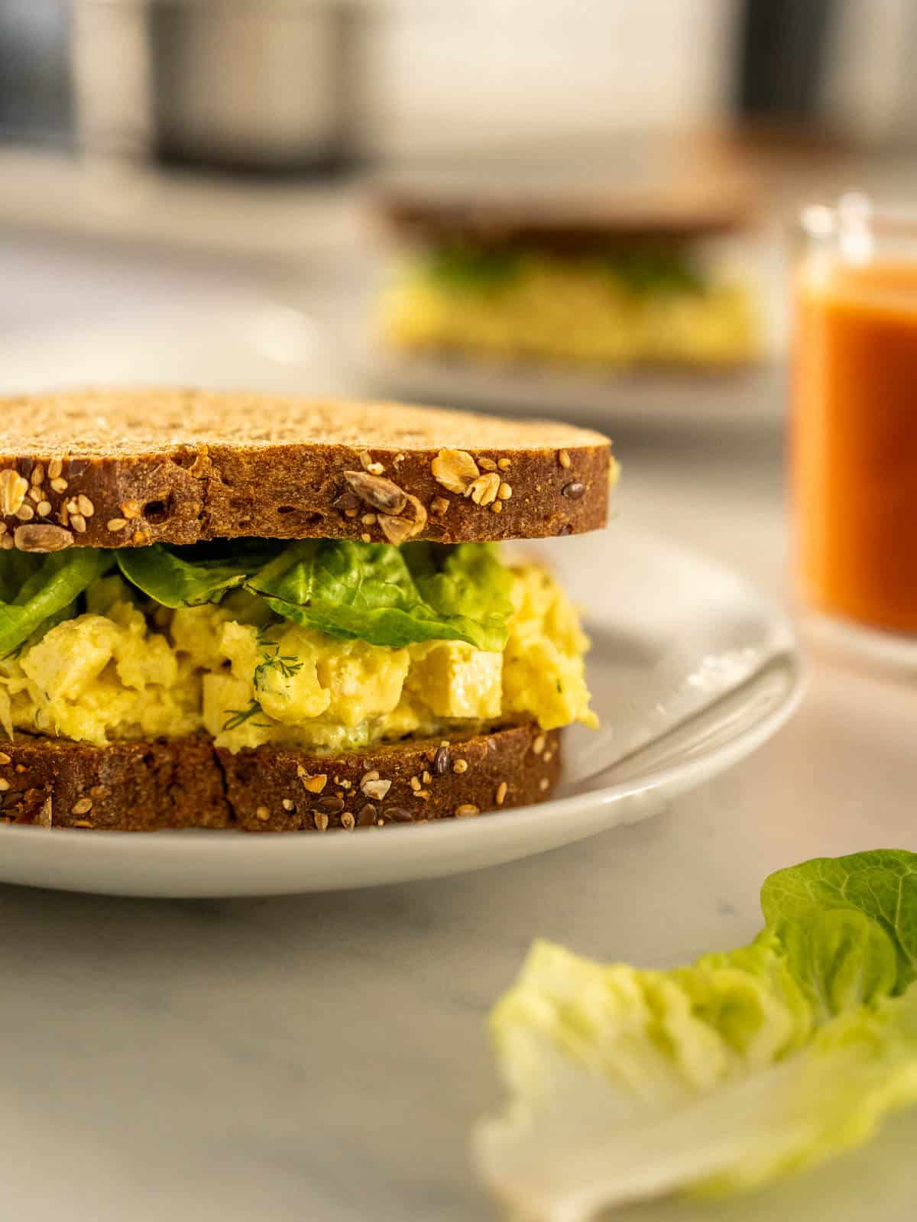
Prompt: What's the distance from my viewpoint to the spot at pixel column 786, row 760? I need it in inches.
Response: 19.3

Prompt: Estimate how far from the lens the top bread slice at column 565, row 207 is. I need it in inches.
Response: 28.7

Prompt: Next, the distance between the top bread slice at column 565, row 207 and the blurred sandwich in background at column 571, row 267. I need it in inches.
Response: 0.8

